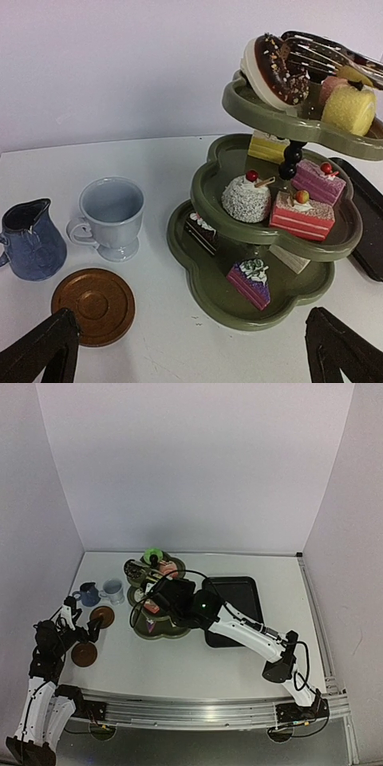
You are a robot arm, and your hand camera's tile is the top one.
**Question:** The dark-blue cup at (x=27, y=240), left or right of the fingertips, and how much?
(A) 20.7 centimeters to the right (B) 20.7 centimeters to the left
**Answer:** (B) 20.7 centimeters to the left

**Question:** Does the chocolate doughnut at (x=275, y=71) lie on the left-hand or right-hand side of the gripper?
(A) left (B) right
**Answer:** (B) right

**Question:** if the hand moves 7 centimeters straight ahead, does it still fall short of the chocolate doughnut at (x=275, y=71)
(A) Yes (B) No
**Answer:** (A) Yes

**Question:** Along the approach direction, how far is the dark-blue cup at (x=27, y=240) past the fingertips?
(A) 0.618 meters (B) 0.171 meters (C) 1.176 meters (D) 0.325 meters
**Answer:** (B) 0.171 meters

